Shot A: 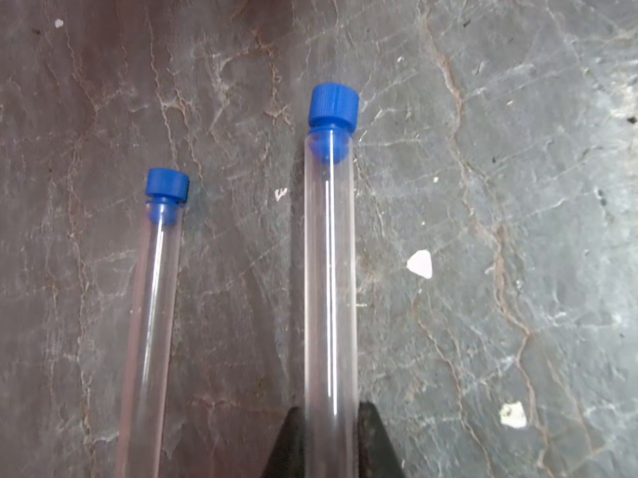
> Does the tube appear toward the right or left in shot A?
left
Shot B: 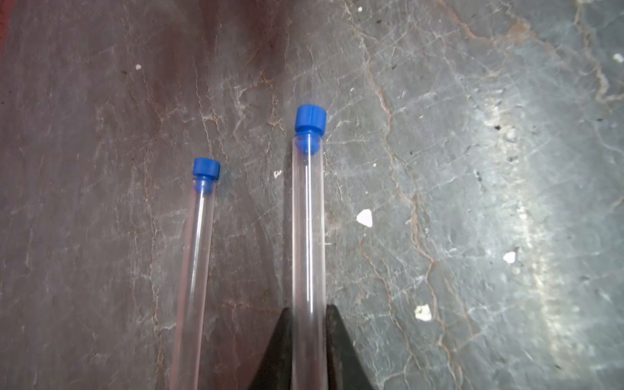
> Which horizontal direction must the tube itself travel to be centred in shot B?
right
